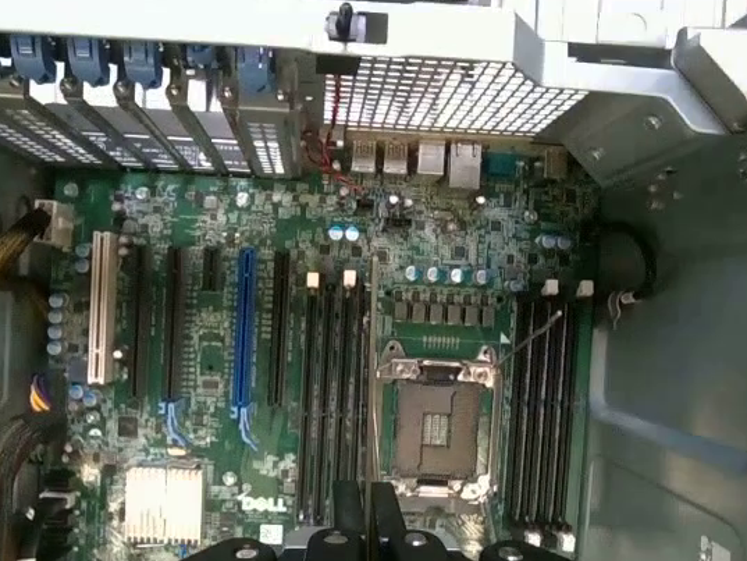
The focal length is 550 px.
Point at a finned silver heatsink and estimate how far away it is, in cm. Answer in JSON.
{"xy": [163, 503], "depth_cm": 32.3}
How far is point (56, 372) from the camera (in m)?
0.311
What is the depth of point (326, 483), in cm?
32.3
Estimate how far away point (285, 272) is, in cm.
31.4
